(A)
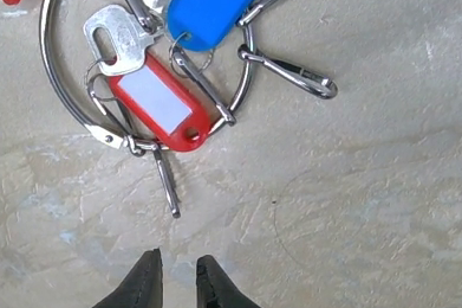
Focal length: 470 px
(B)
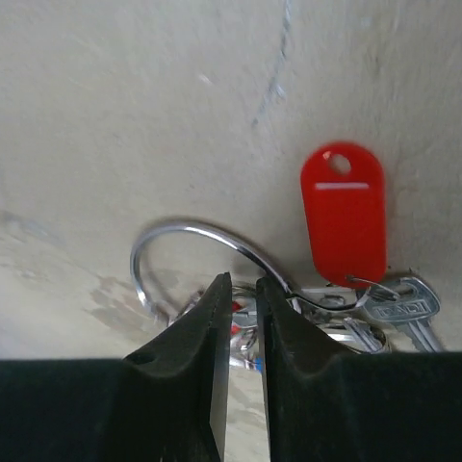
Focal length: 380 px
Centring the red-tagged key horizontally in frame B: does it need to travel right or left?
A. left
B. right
A. left
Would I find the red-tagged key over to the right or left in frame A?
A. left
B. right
A. left
